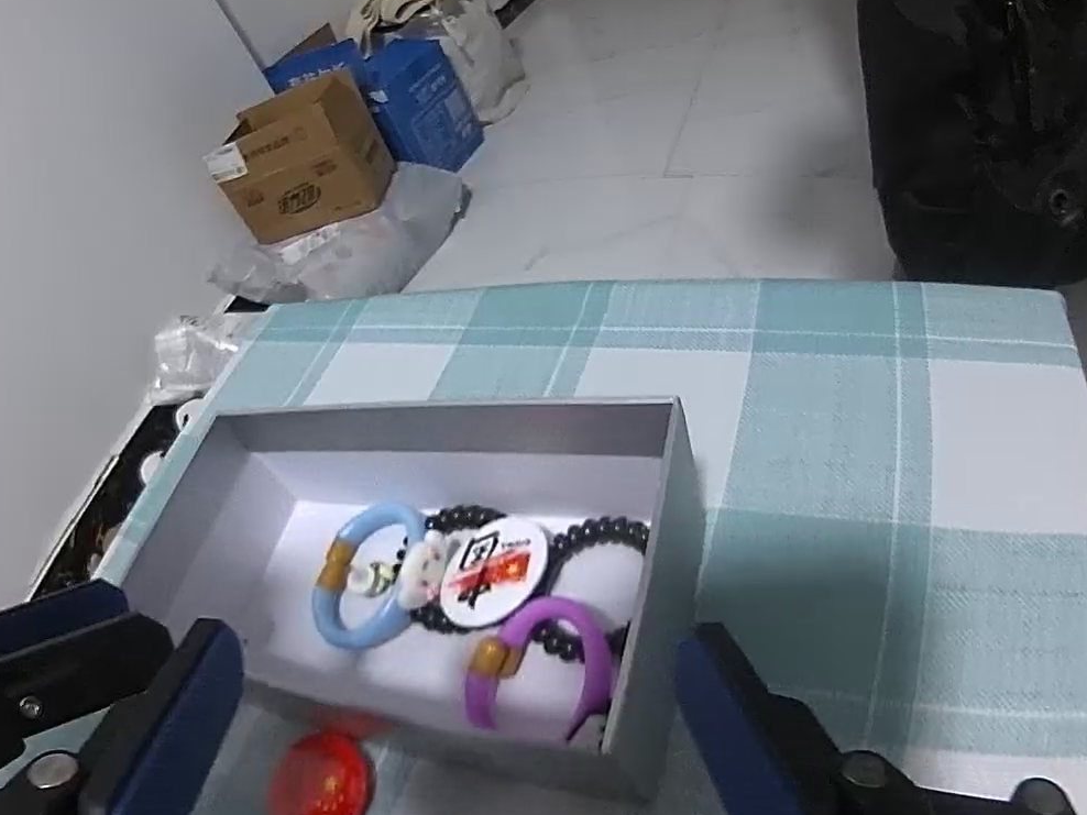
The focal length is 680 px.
<question>After exchanging the two side halves of this picture, would the left half contain the plastic bag at (374,252)?
A. no B. yes</question>
<answer>A</answer>
<question>Which half of a mirrored copy of this photo contains the plastic bag at (374,252), right or left?
A. right B. left</question>
<answer>A</answer>
